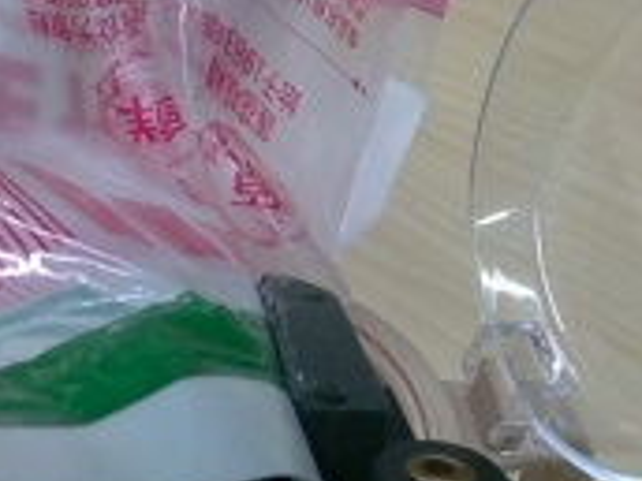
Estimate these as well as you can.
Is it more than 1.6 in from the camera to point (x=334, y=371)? Yes
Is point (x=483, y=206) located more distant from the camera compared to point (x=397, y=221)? No
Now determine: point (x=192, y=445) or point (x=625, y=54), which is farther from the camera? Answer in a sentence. Point (x=625, y=54) is farther.
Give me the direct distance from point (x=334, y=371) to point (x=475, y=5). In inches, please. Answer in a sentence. They're about 15.0 in apart.
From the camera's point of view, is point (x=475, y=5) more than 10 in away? Yes
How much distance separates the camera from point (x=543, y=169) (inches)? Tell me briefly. 6.0 in or so.
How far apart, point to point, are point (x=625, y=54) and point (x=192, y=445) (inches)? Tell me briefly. Just about 4.1 in.
